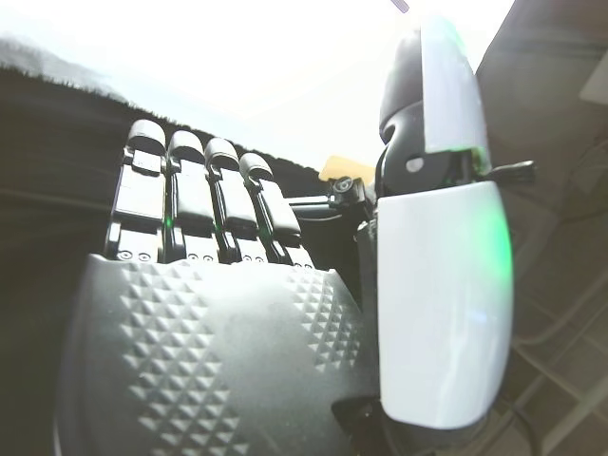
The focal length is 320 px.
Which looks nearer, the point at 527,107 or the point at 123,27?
the point at 123,27

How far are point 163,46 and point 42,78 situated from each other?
148 mm

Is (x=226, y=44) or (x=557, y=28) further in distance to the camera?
(x=557, y=28)

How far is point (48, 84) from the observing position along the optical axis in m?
0.369

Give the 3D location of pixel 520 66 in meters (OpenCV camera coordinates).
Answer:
(1.160, -1.038, 1.729)

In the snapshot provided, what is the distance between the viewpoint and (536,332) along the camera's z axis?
1979 millimetres

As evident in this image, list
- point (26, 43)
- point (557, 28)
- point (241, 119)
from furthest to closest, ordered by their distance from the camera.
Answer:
point (557, 28)
point (241, 119)
point (26, 43)

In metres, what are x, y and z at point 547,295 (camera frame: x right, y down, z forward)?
(1.476, 0.286, 1.960)

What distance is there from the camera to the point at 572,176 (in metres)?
1.784

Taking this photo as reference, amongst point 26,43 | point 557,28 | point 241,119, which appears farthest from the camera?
point 557,28

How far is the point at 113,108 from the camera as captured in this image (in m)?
0.404

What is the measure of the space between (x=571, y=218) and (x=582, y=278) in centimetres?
37.0

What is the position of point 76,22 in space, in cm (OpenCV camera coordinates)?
(-25.5, -24.6, 32.6)

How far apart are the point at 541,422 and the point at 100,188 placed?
251.5 centimetres

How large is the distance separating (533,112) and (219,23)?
201.7 centimetres

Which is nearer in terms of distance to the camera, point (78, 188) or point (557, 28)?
point (78, 188)

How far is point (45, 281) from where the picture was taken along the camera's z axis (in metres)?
0.492

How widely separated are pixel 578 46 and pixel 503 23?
1.601m

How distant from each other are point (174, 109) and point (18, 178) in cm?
28.2

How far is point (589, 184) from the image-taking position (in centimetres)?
176.0

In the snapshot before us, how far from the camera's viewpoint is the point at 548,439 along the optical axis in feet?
6.006

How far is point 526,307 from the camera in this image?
2.015 metres

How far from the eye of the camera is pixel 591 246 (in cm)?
182.8
